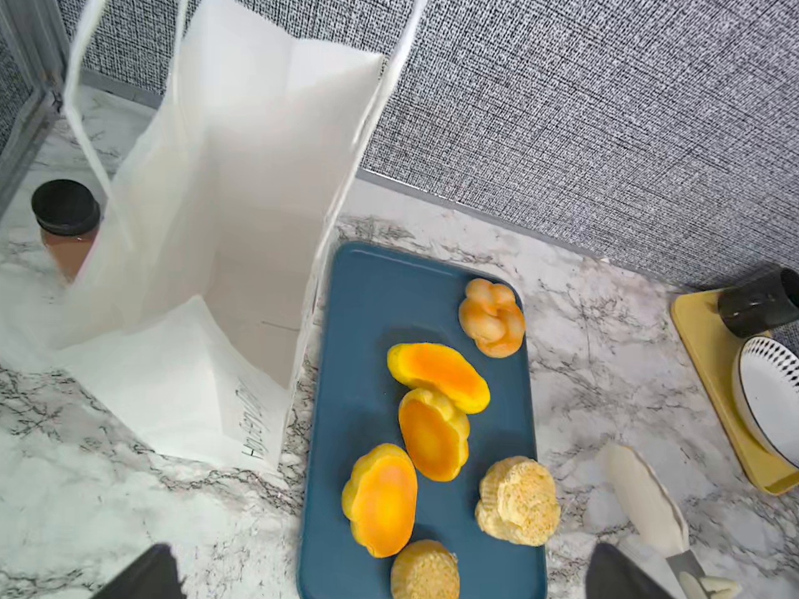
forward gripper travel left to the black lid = 27.5 cm
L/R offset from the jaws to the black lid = left 24.4 cm
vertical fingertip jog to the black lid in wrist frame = up 2.1 cm
